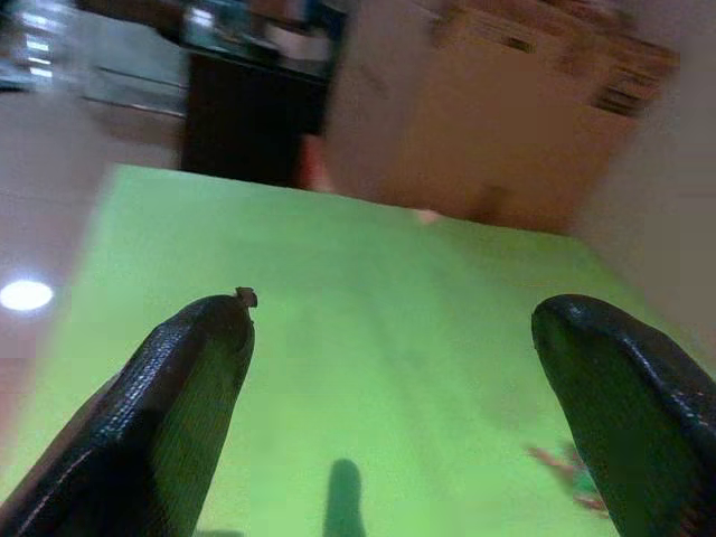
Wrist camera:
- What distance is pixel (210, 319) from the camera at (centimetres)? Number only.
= 8.4
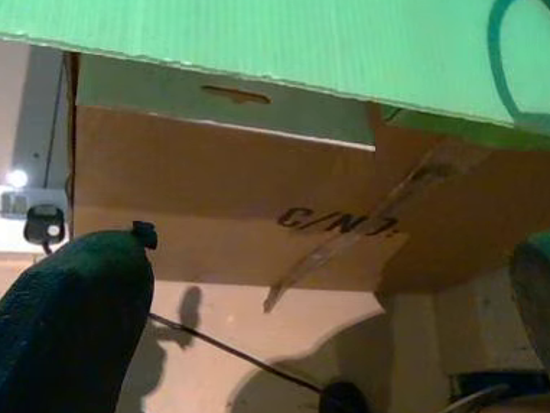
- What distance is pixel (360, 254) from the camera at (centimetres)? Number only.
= 63.7
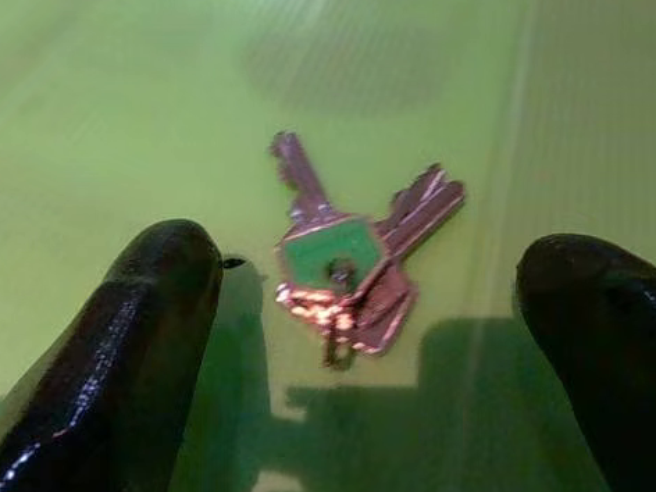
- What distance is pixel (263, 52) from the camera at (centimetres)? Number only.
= 15.8
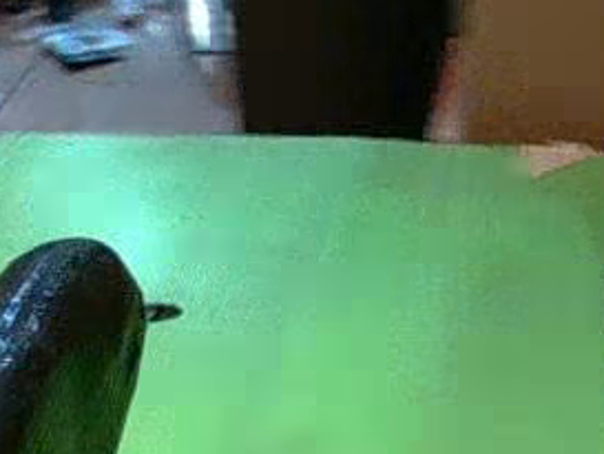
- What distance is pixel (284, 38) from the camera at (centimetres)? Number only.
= 92.5
